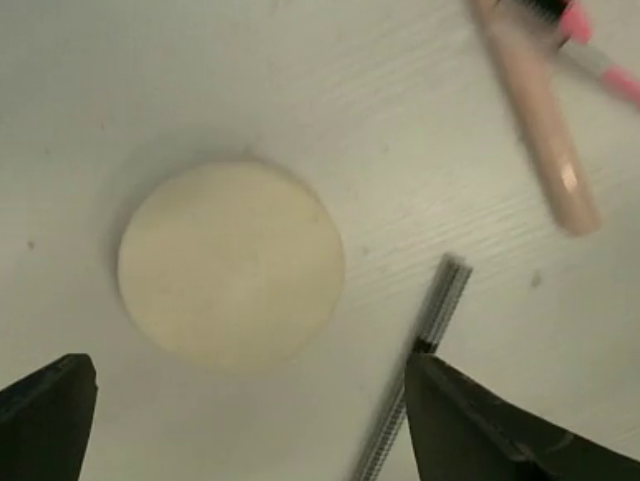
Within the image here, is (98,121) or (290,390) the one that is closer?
(98,121)

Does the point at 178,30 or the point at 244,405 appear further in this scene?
the point at 244,405

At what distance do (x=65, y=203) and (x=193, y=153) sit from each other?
5.3cm

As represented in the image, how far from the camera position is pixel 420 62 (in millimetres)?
244

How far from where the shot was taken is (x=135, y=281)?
254mm

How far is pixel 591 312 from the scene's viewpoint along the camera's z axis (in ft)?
0.935

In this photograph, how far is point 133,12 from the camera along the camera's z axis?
227 mm

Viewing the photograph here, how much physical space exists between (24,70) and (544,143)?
0.193 meters

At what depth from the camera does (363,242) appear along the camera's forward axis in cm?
26.3

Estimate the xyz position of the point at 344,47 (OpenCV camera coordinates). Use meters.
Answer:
(0.008, -0.068, 0.239)

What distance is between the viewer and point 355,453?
0.294 metres

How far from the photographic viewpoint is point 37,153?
23.7cm

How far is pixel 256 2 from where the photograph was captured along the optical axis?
231 mm

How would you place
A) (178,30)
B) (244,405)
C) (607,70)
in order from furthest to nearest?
(244,405), (607,70), (178,30)

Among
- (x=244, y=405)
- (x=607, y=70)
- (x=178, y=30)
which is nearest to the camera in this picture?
(x=178, y=30)

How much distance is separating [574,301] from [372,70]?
0.131m

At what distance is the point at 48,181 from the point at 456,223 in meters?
0.159

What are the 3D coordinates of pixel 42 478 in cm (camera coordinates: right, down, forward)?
(-5.0, 4.3, 11.0)

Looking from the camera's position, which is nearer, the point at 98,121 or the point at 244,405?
the point at 98,121

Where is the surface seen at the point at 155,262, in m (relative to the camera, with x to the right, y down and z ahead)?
(-0.065, 0.009, 0.252)

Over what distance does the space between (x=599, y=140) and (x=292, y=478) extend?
194mm

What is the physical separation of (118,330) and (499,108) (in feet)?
0.569

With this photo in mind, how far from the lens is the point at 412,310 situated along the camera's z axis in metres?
0.275
